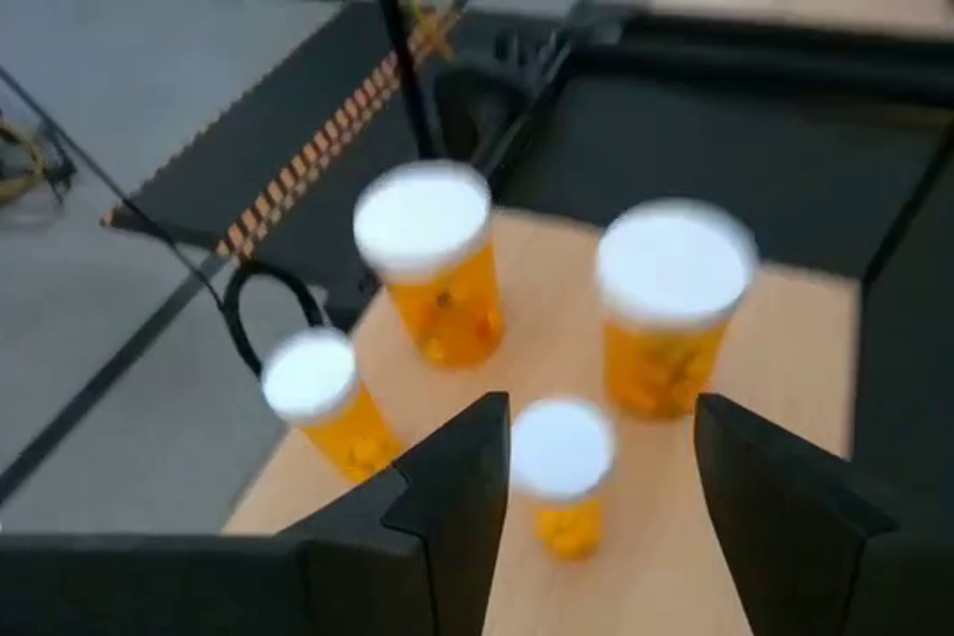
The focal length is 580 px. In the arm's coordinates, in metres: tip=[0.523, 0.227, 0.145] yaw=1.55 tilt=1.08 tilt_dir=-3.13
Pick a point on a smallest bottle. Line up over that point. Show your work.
Smallest bottle: at (564, 471)
Going straight down, the gripper lands at: (603, 586)
Error right in the image ~ -0.008 m
Error up in the image ~ 0.008 m
Image right, in the arm's axes = (cos(yaw), sin(yaw)) = (cos(1.55), sin(1.55)) = (0.021, 1.000)
Image up, in the arm's axes = (-sin(yaw), cos(yaw)) = (-1.000, 0.021)
Move = error right * image right + error up * image up = -0.008 * (0.021, 1.000) + 0.008 * (-1.000, 0.021) = (-0.008, -0.008) m
Target = tip + move = (0.523, 0.227) + (-0.008, -0.008) = (0.515, 0.219) m
Distance to move = sqrt((-0.008)**2 + (-0.008)**2) = 0.011 m
Lined up already (within 0.02 m)? 0.011 < 0.02, so yes
